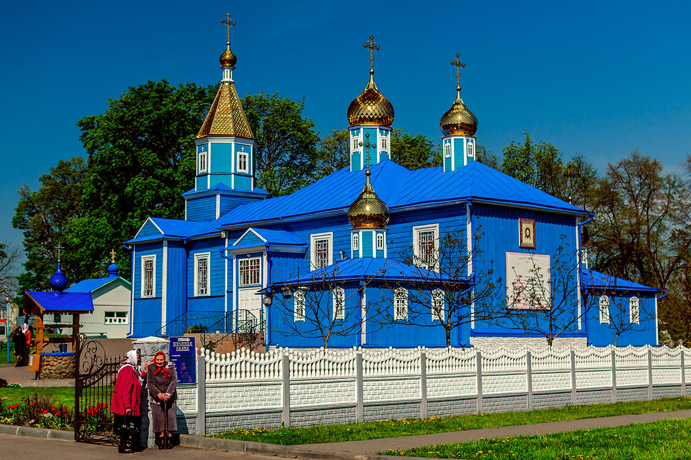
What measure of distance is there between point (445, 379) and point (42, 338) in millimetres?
12382

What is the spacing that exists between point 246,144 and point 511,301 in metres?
17.8

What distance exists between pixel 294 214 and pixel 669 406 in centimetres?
1702

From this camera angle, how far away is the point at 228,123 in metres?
41.1

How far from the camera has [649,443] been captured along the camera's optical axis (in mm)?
12633

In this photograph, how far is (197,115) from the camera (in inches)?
1945

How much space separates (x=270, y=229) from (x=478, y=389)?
58.1 ft

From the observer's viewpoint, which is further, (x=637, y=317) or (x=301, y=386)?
(x=637, y=317)

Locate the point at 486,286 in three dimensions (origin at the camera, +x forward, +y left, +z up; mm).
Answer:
(27625, -4516, -1812)

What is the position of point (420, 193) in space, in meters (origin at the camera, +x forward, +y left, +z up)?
(30.45, -2.63, 1.29)

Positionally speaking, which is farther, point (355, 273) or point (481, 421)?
point (355, 273)

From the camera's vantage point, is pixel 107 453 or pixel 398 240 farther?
pixel 398 240

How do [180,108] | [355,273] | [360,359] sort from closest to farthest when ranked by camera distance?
1. [360,359]
2. [355,273]
3. [180,108]

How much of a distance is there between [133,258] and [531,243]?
18.9 metres

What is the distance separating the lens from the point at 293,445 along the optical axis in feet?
41.1

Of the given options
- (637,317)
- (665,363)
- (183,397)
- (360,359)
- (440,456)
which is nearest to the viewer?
(440,456)

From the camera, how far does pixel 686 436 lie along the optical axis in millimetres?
13203

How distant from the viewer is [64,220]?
62.8 m

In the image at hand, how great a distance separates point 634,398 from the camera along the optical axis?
851 inches

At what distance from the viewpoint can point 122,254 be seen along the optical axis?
4878 cm

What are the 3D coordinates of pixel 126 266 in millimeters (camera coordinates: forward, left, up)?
(48656, 12294, -2057)

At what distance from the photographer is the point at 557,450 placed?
11727 millimetres

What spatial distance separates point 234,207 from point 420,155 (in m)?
19.7
